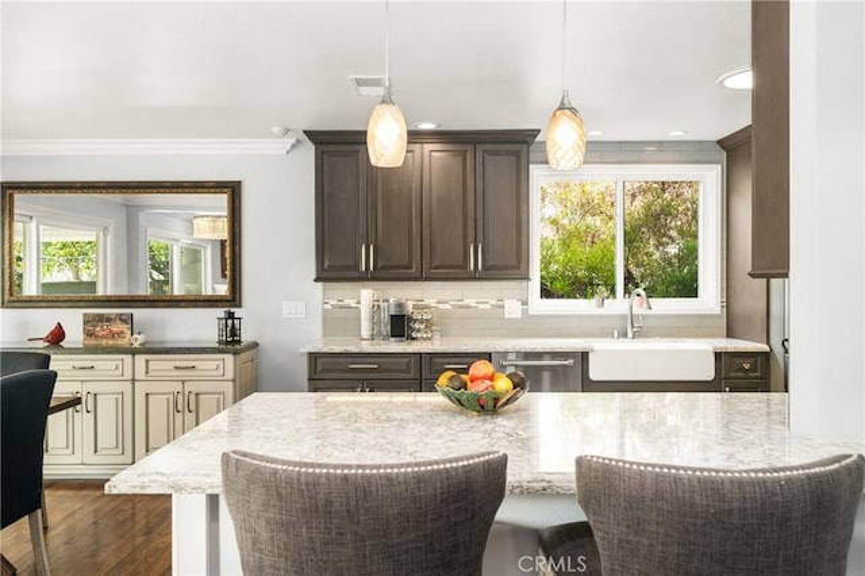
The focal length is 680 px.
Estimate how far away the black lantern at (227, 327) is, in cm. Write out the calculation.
Edge pixels: (229, 309), (229, 344)
Physical span ≈ 24.0 cm
Span in pixels = 344 - 309 = 35 px
Depth = focal length * physical span / span in pixels = 680 * 24.0 / 35 = 466.3 cm
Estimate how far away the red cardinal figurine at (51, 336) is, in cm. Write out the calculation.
Edge pixels: (27, 341), (60, 322)
Physical span ≈ 25.0 cm
Span in pixels = sqrt((60 - 27)^2 + (341 - 322)^2) = 38 px
Depth = focal length * physical span / span in pixels = 680 * 25.0 / 38 = 447.4 cm
